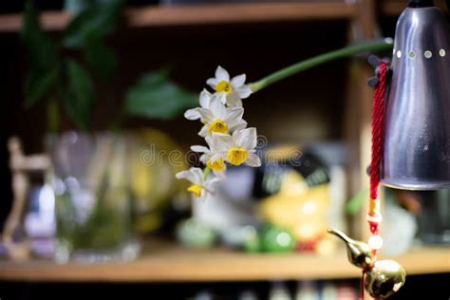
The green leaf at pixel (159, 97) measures 57mm across.
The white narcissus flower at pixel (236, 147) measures 32mm across.
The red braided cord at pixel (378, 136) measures 8mm across.
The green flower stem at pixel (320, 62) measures 6mm across.
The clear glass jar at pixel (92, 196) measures 94mm across.
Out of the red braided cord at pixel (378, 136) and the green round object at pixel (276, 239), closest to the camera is the red braided cord.
